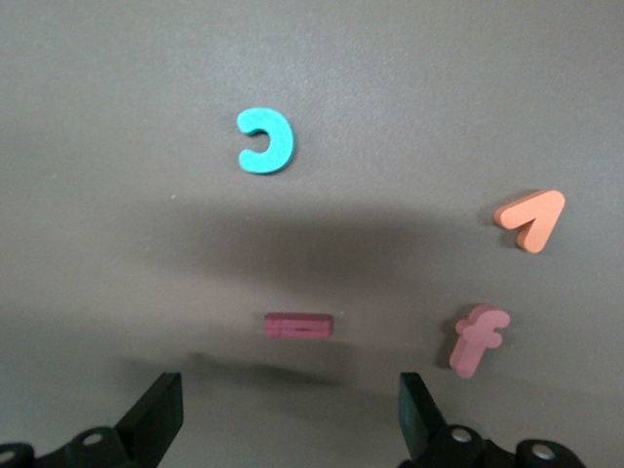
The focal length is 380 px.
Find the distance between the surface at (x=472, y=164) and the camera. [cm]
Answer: 15
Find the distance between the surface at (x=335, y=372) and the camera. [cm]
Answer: 17
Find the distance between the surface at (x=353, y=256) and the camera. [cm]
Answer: 16
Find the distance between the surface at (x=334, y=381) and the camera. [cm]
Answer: 17
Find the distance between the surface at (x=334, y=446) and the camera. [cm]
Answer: 18
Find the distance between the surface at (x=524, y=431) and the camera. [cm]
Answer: 17
